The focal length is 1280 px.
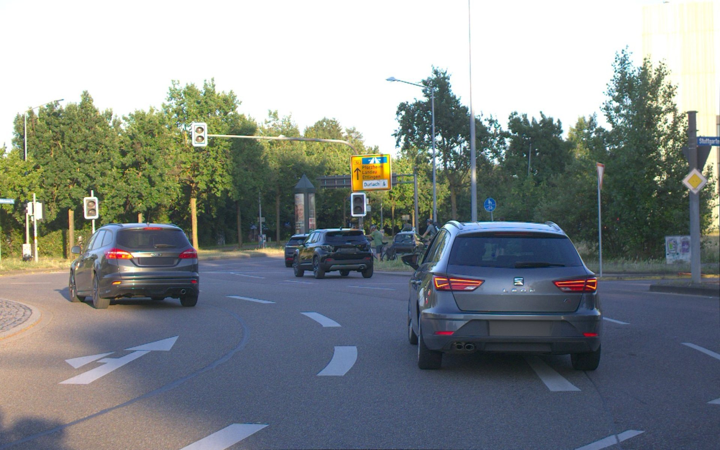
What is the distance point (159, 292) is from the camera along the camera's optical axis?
70.0 ft

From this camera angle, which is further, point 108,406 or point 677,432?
point 108,406

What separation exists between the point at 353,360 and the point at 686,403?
4.08 meters

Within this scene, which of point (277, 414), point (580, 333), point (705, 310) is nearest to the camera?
point (277, 414)

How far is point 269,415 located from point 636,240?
4060 centimetres

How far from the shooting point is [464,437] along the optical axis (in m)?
8.58

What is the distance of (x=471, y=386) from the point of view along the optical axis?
11.3 metres

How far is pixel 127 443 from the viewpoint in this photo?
27.4 ft

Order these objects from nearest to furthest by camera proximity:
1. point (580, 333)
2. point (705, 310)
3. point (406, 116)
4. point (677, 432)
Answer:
point (677, 432), point (580, 333), point (705, 310), point (406, 116)

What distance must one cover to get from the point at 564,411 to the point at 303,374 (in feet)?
10.5

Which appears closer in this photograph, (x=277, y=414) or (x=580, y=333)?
(x=277, y=414)

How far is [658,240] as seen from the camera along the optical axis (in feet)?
156

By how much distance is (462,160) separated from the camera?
7828 cm

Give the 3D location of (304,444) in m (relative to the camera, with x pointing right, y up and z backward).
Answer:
(-0.35, -1.44, -8.32)

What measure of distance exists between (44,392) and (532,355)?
415cm

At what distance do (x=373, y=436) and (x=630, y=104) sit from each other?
41180 millimetres

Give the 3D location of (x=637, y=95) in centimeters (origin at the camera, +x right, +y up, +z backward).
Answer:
(1034, 460, -4745)

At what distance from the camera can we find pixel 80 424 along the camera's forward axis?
9.18 metres

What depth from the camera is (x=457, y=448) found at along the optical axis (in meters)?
8.18

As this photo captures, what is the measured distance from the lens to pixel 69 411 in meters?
9.76

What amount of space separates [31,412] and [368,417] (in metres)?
2.58

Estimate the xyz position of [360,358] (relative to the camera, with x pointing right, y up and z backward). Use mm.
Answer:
(29, -1442, -13483)
